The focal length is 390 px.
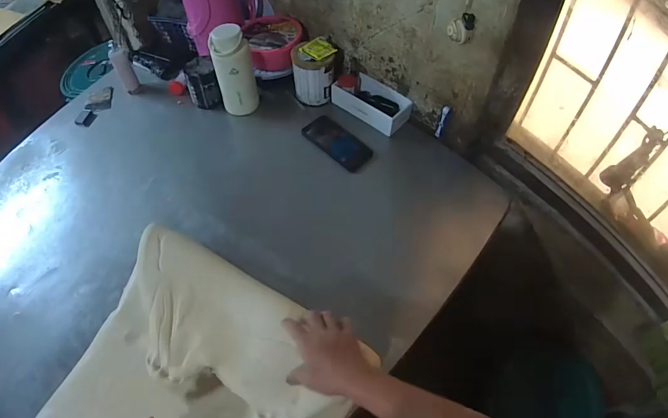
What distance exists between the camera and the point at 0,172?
83.0 centimetres

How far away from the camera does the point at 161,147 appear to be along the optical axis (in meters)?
0.899

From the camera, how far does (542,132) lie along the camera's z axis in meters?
1.573

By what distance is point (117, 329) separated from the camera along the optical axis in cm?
61.1

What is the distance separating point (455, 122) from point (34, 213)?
1.049 meters

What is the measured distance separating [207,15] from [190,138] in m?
0.328

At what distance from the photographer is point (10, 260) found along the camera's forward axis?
701 mm

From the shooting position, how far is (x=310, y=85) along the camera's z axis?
92.2cm

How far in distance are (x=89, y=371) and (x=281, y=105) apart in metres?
0.767

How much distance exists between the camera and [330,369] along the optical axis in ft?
1.645

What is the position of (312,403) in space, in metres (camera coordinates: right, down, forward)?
(-0.025, 0.302, 0.555)

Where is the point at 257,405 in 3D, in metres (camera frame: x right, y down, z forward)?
(-0.114, 0.313, 0.554)

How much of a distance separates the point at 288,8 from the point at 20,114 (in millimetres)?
1543

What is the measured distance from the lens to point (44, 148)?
88.0cm

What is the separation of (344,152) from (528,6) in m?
0.499

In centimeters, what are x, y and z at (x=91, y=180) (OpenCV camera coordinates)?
(-59.4, -8.6, 83.2)

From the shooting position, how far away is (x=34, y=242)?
725mm
